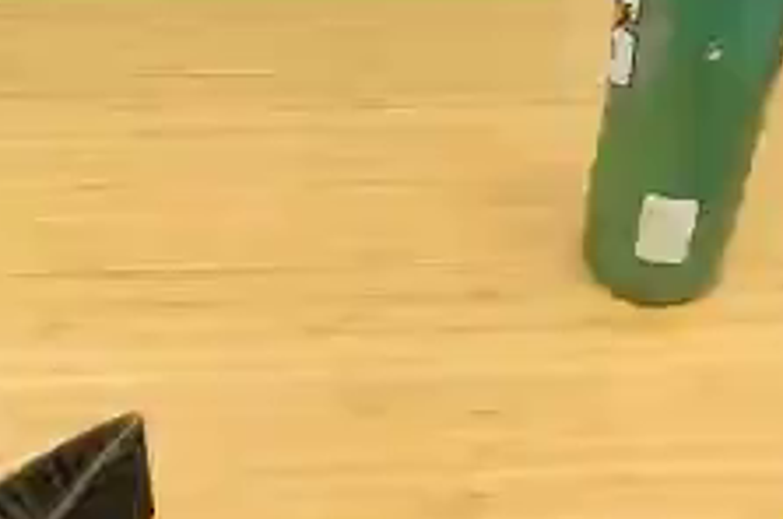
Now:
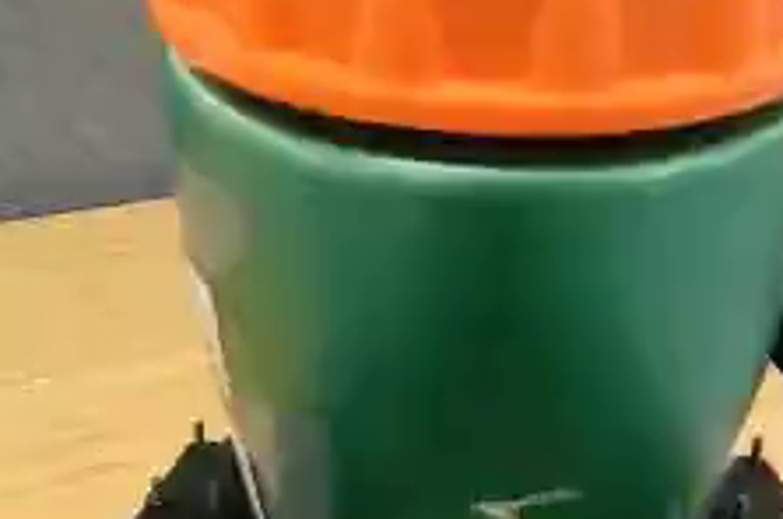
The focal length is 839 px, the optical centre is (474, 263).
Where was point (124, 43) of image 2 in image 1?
out of view
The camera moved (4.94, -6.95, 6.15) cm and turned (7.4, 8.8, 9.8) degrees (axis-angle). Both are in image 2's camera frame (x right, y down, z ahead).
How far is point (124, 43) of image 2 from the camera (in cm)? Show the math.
Match in image 1: out of view, so can't triangulate
Estimated depth: about 60.5 cm
